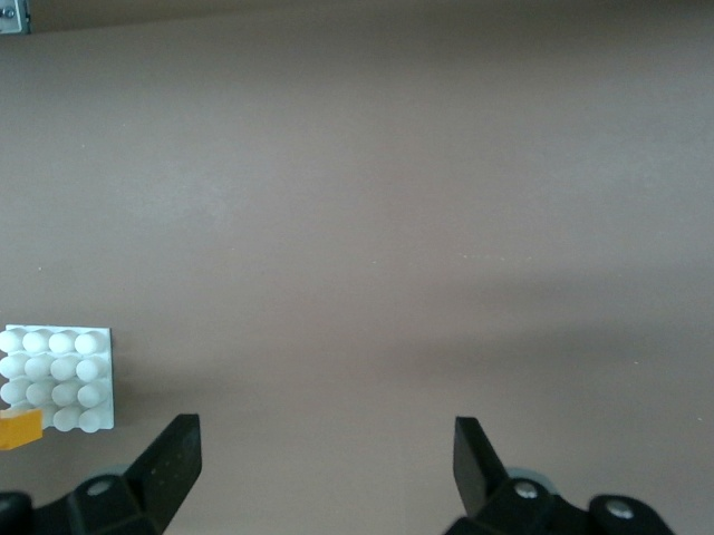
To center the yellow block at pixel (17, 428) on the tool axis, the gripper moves 29.3 cm to the left and 10.7 cm down.
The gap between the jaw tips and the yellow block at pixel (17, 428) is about 37.6 cm.
